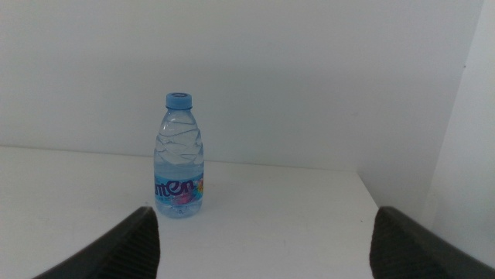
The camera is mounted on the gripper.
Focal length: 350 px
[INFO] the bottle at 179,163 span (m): 0.16
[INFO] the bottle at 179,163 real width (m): 0.06
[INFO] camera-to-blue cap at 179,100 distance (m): 0.43
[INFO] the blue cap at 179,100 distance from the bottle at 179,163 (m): 0.08
